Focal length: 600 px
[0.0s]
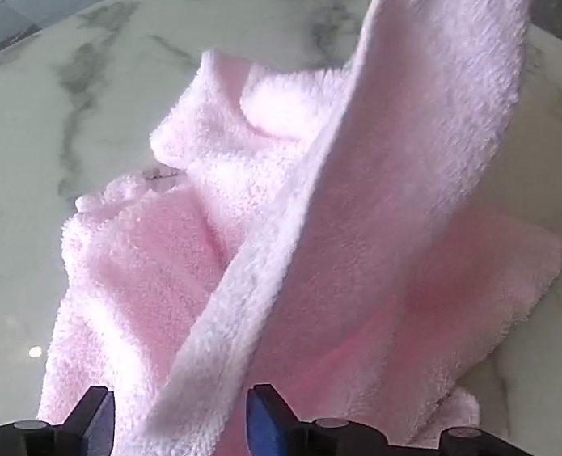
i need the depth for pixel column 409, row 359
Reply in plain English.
It's about 0.242 meters away.
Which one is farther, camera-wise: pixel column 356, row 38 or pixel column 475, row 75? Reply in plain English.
Pixel column 356, row 38 sits farther back.
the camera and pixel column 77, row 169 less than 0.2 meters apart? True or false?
False
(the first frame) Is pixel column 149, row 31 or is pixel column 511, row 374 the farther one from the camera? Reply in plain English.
Pixel column 149, row 31 is deeper.
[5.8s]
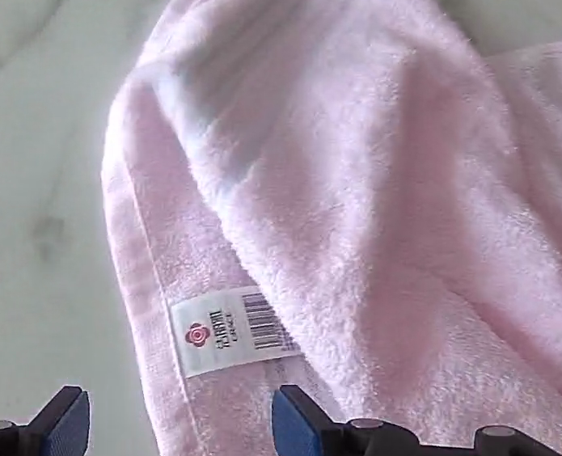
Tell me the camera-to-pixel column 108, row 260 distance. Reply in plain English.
I'd estimate 0.231 meters.
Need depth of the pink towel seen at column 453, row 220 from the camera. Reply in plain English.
I'd say 0.239 meters.
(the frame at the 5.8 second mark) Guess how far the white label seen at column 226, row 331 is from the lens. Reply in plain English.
Approximately 0.225 meters.
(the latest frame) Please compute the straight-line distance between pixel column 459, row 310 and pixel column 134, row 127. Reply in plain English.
About 0.155 meters, straight-line.
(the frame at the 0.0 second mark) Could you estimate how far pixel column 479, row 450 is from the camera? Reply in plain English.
Somewhere near 0.093 meters.
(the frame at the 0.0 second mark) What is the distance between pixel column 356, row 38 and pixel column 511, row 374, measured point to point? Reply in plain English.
roughly 0.274 meters
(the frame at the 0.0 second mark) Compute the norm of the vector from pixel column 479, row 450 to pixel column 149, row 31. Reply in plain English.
Around 0.414 meters.
